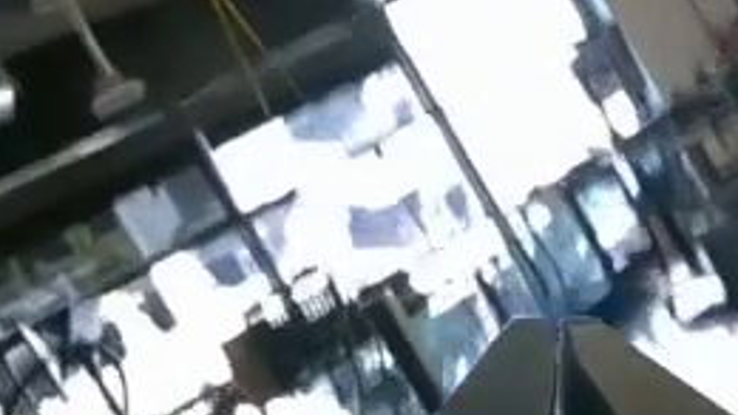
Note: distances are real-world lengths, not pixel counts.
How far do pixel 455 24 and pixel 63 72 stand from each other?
1.908 meters

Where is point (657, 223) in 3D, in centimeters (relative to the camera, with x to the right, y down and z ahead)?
(135.0, 7.2, 419.1)

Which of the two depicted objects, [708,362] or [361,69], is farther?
[361,69]

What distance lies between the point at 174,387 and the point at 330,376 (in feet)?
2.766

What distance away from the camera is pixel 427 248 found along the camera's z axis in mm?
4498

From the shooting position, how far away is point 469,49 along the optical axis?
14.800 feet

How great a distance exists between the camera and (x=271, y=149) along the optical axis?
4.614 metres

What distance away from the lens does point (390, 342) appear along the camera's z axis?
4.048 m

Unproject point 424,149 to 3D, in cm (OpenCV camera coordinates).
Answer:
(28.4, -28.5, 453.3)

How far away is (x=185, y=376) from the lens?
453.4 cm

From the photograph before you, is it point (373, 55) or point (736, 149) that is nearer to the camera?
point (736, 149)

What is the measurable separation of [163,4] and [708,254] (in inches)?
113.14

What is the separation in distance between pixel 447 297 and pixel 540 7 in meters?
1.474

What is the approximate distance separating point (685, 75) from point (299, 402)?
2263mm

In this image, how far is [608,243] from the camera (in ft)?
14.049

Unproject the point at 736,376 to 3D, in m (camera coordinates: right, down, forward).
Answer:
(1.351, 0.620, 3.253)

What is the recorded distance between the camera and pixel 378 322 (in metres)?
4.079

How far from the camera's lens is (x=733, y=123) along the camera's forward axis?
141.15 inches

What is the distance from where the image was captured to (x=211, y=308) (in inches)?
179.61

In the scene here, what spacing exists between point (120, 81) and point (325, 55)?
0.974 meters

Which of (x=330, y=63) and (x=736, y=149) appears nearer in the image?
(x=736, y=149)
